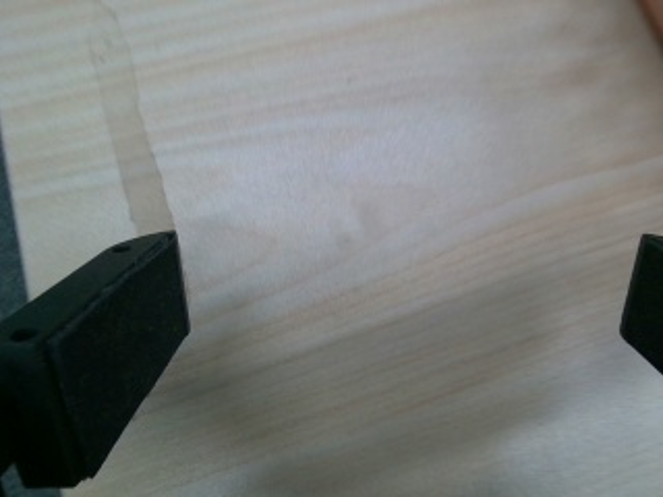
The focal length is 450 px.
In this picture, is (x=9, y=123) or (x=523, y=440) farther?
(x=9, y=123)

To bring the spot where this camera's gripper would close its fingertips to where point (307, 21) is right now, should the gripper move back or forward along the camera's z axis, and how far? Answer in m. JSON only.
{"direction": "forward", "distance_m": 0.018}

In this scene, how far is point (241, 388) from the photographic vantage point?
10.8cm

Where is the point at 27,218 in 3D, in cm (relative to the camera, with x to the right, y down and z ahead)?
(-7.5, -0.7, 11.9)

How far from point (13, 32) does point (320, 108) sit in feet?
0.282

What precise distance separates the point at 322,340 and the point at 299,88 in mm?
68

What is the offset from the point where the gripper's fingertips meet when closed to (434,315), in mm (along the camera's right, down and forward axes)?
(5, 15, 0)

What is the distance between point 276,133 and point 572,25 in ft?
0.303

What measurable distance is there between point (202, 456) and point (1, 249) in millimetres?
855

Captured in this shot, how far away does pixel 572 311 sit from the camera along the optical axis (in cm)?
10.9

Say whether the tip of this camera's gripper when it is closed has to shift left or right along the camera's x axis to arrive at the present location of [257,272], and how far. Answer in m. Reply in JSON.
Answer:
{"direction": "left", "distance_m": 0.038}

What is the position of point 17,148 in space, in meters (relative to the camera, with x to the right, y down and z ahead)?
(-0.080, -0.026, 0.123)

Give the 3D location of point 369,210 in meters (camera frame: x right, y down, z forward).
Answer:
(0.010, -0.010, 0.116)

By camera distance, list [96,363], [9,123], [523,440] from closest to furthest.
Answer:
[96,363] < [523,440] < [9,123]

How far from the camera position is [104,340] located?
2.71 inches

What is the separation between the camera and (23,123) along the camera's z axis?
0.124 m

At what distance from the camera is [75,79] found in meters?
0.126

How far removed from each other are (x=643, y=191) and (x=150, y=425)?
139mm

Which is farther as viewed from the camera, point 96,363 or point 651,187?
point 651,187

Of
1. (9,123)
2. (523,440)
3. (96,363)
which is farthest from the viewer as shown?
(9,123)

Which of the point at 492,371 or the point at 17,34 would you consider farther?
the point at 17,34

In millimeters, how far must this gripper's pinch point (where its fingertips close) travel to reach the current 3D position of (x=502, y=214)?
28

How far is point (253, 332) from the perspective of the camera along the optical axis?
0.111 m

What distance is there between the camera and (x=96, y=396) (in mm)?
67

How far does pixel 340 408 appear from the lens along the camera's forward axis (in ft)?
0.350

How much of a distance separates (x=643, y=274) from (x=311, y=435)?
0.257ft

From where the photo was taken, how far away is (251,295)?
0.113 metres
